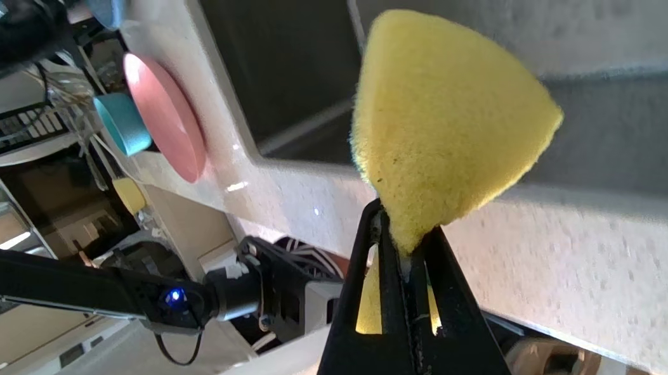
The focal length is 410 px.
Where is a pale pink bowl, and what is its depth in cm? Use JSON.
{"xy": [167, 113], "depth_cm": 60.2}
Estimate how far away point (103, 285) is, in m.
0.545
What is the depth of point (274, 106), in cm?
53.3
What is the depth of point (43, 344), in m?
3.796
